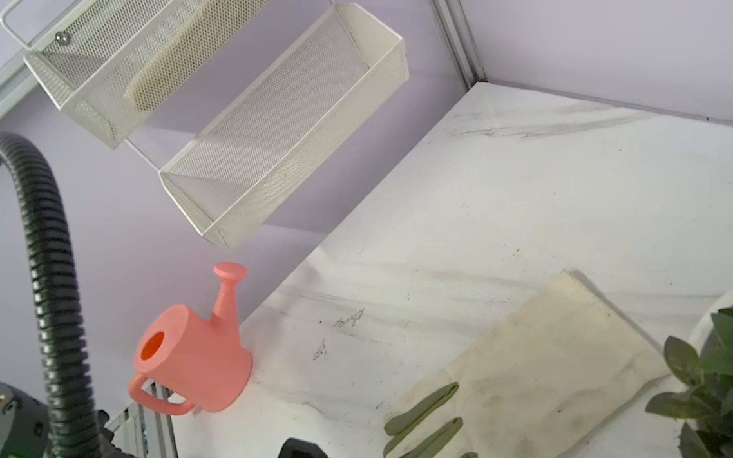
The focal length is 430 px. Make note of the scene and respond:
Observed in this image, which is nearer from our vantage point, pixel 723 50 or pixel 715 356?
pixel 715 356

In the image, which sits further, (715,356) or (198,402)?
(198,402)

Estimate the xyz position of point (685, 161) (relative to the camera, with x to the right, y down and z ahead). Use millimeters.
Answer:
(327, -63, 446)

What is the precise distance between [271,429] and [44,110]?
43.6cm

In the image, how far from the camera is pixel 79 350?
11.4 cm

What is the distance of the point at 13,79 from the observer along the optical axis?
49.5cm

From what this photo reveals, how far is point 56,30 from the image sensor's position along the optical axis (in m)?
0.49

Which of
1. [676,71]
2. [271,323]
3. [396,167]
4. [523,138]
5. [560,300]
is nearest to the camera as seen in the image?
[560,300]

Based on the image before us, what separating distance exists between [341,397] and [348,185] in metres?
0.36

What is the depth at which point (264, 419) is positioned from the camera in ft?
1.74

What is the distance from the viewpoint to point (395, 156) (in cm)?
77.4

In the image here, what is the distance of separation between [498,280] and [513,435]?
0.17 m

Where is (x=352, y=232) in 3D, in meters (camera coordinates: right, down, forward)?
(-0.022, 0.008, 0.680)

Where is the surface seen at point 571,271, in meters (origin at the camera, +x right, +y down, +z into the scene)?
(0.209, 0.042, 0.434)

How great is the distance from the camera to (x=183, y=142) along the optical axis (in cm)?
60.2

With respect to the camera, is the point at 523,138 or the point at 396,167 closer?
the point at 523,138

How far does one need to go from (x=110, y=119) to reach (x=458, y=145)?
1.488 ft

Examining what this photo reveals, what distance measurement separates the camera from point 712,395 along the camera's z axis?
17.1 cm

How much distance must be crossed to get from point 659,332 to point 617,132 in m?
0.26

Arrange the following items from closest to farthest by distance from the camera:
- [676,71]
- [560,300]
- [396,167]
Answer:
[560,300] < [676,71] < [396,167]

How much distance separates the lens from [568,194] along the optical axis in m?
0.50

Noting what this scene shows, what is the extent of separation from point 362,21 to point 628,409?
0.50m

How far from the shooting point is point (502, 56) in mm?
705
